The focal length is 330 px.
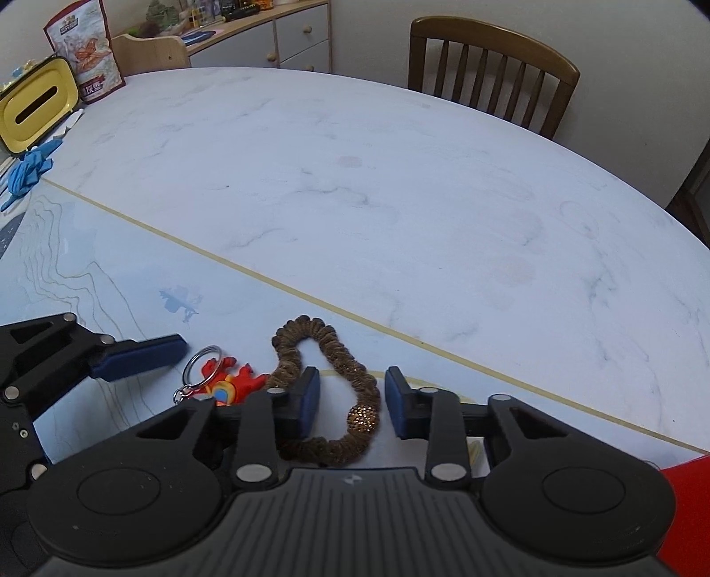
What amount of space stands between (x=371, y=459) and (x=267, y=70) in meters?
0.483

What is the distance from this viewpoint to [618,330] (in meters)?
0.181

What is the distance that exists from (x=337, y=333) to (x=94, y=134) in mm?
476

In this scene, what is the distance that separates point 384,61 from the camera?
853mm

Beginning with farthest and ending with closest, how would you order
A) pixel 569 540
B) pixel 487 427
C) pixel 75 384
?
pixel 75 384, pixel 487 427, pixel 569 540

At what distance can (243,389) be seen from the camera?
0.492 ft

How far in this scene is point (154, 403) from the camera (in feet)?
0.515

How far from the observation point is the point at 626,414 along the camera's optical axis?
15.0cm

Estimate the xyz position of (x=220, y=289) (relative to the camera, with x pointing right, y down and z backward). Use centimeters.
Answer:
(-8.2, -0.5, -19.6)

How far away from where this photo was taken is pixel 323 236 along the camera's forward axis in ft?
0.716

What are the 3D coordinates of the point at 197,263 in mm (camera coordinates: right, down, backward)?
(-104, -22, -207)

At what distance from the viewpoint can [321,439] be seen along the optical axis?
14.4 centimetres

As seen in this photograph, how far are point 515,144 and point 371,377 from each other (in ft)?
0.929

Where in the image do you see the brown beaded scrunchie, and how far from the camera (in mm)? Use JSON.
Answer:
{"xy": [328, 381], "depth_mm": 167}

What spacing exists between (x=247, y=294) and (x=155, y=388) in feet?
0.263

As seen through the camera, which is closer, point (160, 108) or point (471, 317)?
point (471, 317)

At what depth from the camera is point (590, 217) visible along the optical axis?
0.238m

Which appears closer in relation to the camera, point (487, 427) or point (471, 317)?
point (487, 427)
